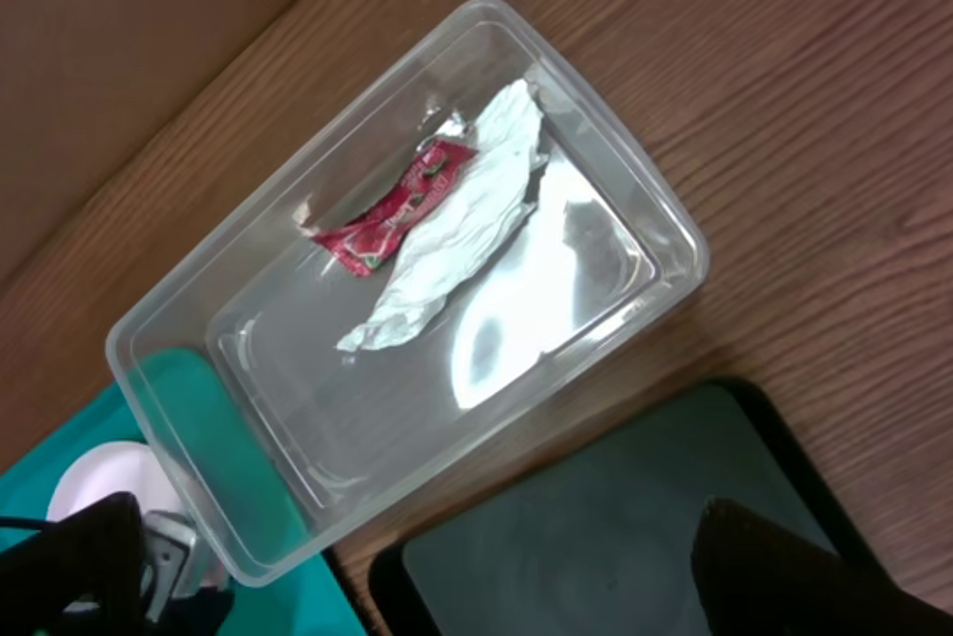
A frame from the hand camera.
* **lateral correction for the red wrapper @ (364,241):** left 1.5 inches
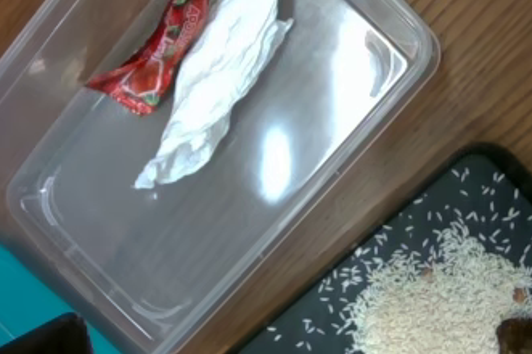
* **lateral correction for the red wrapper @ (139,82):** left 5.7 inches
